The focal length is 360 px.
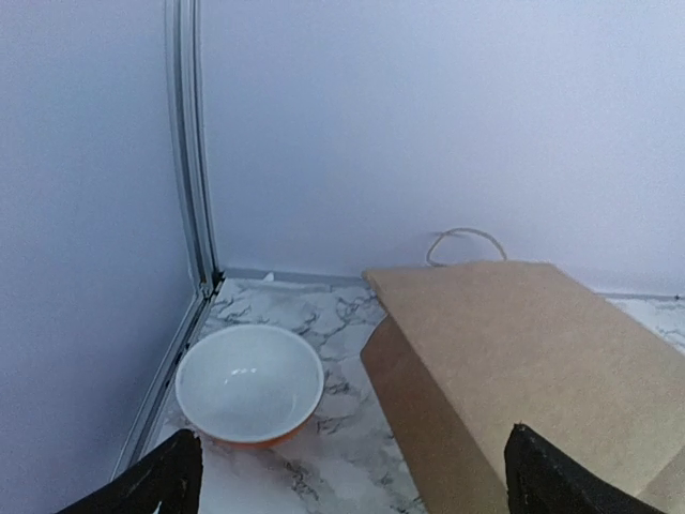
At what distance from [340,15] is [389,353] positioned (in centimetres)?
34.8

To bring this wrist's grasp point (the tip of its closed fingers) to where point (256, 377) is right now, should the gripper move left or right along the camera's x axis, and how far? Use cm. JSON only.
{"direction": "left", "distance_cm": 8.4}

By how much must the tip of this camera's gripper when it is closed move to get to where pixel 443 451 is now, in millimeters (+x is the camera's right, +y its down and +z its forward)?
(58, 64, 107)

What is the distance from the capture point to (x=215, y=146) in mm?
406

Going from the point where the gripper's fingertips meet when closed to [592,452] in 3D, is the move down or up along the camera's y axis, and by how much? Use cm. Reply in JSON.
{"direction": "down", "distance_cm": 5.0}

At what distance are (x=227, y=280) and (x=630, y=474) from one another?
458mm

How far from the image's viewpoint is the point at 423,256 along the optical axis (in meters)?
0.478

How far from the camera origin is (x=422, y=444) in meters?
0.234

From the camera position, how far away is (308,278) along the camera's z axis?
0.484m

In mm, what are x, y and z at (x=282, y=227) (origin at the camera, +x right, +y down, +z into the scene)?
(-87, -47, 462)

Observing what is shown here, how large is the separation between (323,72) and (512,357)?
0.335 metres

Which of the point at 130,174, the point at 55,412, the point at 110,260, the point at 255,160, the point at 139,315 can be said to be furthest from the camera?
the point at 255,160

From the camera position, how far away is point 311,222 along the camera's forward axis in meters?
0.457

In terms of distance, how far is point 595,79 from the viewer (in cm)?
33.7

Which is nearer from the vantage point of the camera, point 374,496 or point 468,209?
point 374,496

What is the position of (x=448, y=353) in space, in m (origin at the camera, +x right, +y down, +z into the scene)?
(0.063, 0.057, 0.217)

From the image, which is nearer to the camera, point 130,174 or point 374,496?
point 374,496

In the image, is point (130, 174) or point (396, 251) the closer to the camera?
point (130, 174)

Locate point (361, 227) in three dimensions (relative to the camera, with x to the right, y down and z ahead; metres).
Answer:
(0.016, -0.046, 0.459)

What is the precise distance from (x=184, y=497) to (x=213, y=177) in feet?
1.342

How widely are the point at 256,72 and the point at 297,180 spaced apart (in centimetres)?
14.0

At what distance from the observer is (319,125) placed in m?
0.392

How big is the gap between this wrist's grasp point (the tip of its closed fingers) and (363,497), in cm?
19.2

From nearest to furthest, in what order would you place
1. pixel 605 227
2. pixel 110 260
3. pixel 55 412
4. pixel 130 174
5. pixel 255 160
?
pixel 55 412, pixel 110 260, pixel 130 174, pixel 255 160, pixel 605 227

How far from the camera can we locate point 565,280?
0.350m

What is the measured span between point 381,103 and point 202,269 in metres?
0.318

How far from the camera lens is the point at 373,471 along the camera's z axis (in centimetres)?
25.7
